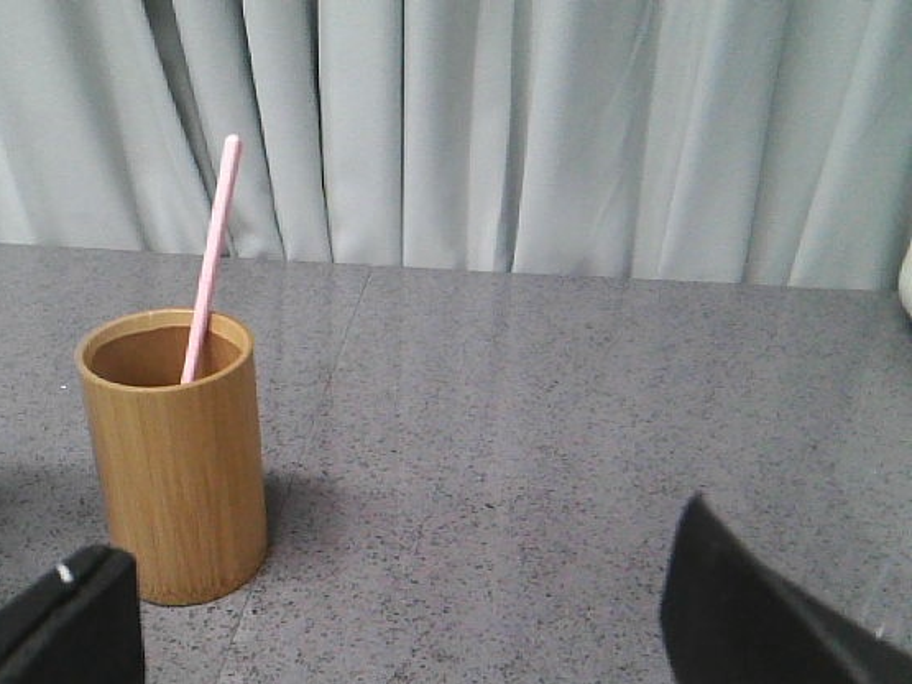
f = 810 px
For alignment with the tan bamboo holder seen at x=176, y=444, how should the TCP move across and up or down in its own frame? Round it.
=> Left 4in; down 3in.
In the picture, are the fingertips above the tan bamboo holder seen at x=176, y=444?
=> No.
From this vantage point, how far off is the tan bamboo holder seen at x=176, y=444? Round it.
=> Approx. 14in.
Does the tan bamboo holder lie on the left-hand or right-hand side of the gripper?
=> Left.
